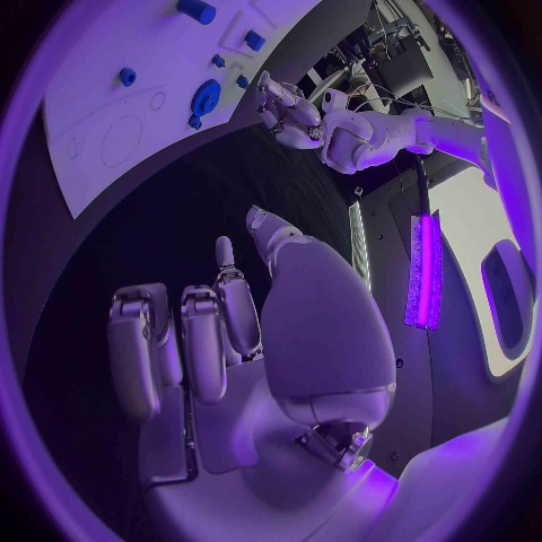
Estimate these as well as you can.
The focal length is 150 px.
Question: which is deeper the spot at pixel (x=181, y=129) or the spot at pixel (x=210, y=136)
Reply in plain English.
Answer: The spot at pixel (x=210, y=136), by depth.

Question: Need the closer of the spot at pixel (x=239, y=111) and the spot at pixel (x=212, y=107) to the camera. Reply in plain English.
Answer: The closer one is the spot at pixel (x=212, y=107).

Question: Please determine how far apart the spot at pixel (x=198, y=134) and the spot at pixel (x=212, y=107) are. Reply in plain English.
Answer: Roughly 11.9 centimeters in a straight line.

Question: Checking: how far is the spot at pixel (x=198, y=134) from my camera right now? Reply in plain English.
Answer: Looks like 29.2 centimeters.

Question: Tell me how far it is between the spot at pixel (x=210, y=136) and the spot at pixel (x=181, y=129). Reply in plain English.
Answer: My estimate is 16.5 centimeters.

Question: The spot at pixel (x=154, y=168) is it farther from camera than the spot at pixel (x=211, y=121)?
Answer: No

